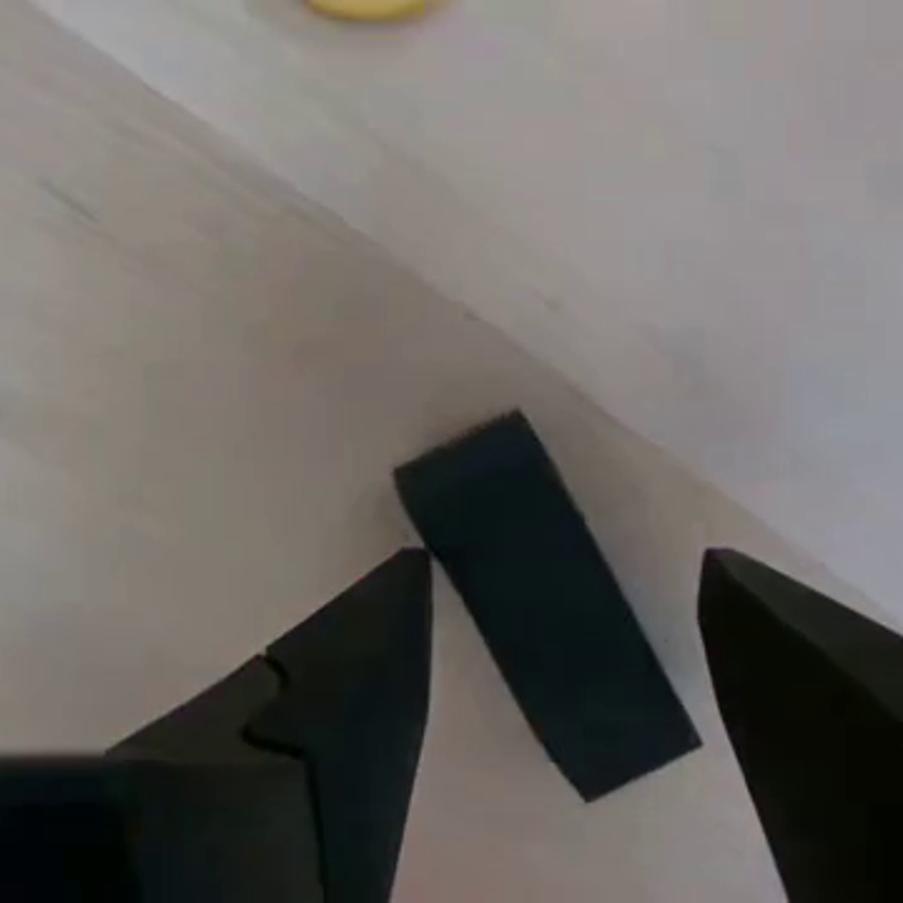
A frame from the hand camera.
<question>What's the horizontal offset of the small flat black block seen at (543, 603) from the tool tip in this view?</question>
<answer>5 millimetres left.</answer>
